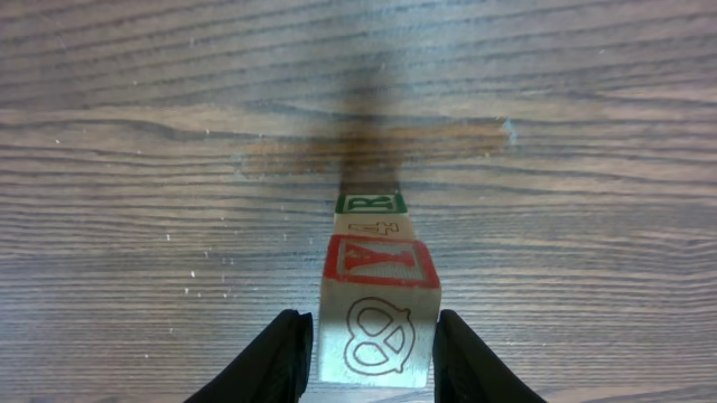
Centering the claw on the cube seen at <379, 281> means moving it 0.6 cm right and 1.6 cm up.
